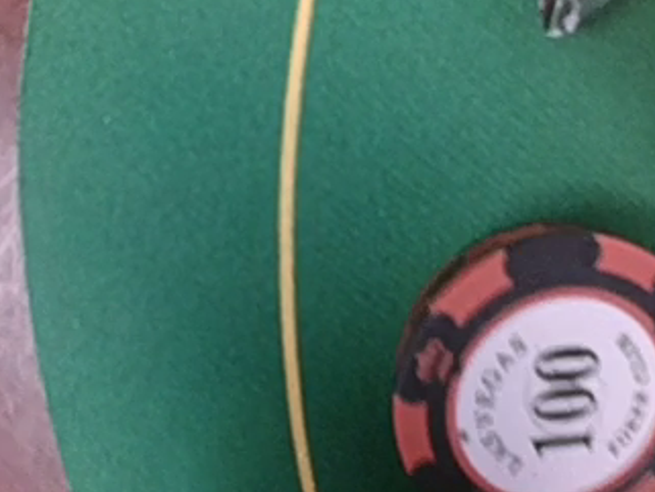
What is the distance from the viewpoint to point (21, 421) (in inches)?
3.74

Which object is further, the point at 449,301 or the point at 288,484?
the point at 288,484

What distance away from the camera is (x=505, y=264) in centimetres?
7.2

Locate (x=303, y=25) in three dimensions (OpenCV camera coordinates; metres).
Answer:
(-0.003, -0.026, 0.080)

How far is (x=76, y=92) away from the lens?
0.272 ft

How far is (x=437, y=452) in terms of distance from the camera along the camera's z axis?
7.6cm

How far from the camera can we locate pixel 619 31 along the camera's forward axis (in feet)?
0.259

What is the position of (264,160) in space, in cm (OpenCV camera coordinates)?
(-0.8, -1.0, 8.4)

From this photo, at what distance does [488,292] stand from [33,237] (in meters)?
0.059

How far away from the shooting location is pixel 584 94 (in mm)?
81

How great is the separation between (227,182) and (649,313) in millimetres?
53

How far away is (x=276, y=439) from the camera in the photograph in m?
0.092

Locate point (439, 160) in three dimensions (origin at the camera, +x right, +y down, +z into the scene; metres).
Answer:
(0.014, -0.010, 0.083)

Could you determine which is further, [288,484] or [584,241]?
[288,484]

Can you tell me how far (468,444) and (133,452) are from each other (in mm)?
48

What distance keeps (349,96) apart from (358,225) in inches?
0.62

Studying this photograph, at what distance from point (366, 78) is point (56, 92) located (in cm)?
3.9

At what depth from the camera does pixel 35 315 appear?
0.293ft

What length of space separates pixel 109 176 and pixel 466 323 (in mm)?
47

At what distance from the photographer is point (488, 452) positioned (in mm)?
76
